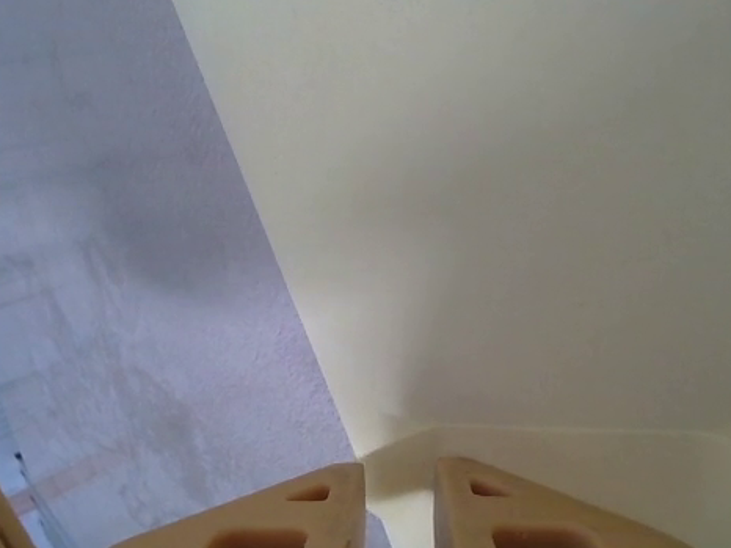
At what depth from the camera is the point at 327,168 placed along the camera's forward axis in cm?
9.1

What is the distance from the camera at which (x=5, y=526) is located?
0.250 ft

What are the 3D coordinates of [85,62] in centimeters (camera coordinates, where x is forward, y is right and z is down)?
(14.9, -6.6, -5.0)

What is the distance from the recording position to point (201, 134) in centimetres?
11.7

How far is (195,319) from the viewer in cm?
14.9

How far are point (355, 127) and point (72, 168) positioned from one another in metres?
0.130

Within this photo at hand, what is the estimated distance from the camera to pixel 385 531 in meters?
0.113

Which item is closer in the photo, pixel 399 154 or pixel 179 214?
pixel 399 154

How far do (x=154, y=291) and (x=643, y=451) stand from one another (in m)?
0.131

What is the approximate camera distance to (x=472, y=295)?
0.252ft

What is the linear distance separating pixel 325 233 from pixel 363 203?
1.2 cm

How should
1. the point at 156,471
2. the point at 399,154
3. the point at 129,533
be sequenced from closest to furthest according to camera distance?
the point at 399,154 < the point at 156,471 < the point at 129,533

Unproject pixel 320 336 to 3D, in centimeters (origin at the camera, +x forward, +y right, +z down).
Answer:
(10.8, -0.8, 1.1)

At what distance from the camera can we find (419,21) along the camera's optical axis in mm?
69

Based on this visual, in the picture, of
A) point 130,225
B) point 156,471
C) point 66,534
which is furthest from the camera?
point 66,534

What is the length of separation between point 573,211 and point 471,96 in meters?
0.017

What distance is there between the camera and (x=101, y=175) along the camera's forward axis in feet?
0.545

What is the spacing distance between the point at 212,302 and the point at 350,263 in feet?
0.178

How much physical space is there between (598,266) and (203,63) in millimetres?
78

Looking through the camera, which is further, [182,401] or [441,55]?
[182,401]

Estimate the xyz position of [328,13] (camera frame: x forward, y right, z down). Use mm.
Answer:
(80, -5, -34)

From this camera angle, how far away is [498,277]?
73 mm
